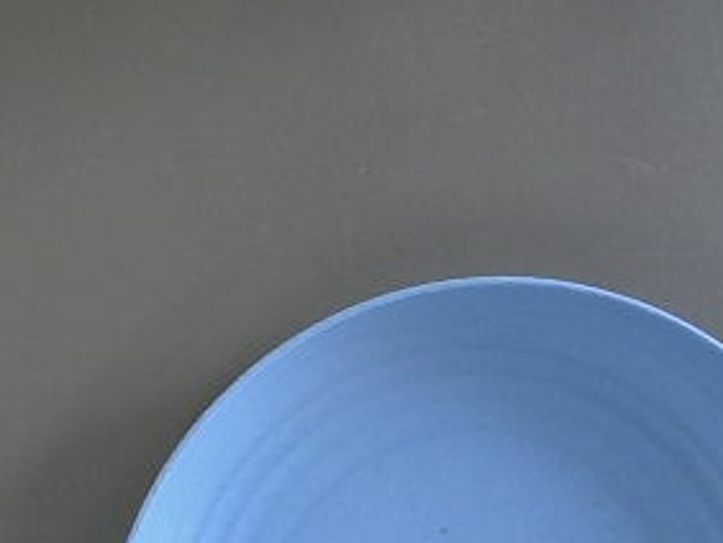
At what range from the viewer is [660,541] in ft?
1.228

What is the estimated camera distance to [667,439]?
36.9cm

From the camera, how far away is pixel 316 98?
0.364 metres

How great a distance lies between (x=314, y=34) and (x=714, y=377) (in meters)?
0.153

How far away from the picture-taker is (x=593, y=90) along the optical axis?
38.2 centimetres

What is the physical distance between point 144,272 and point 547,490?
0.447 ft

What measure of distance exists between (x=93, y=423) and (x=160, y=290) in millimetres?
44

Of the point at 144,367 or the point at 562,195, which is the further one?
the point at 562,195

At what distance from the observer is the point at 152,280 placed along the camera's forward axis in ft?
1.159

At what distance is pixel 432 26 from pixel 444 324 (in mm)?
93

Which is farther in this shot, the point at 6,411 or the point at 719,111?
the point at 719,111

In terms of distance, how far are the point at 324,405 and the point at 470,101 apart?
0.343 feet

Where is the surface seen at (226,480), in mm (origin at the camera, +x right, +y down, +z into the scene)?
(-38, 60, 341)

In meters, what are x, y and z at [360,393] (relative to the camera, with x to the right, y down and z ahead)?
(-0.001, 0.035, 0.352)

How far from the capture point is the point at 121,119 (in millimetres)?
352

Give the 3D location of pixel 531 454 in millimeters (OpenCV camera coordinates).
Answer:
(50, 54, 368)

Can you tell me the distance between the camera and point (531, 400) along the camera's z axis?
36.5 centimetres

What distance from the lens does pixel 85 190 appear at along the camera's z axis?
1.146 ft

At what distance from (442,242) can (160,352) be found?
0.092 m

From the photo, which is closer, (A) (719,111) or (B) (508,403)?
(B) (508,403)

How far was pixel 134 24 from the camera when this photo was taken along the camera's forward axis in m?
0.354
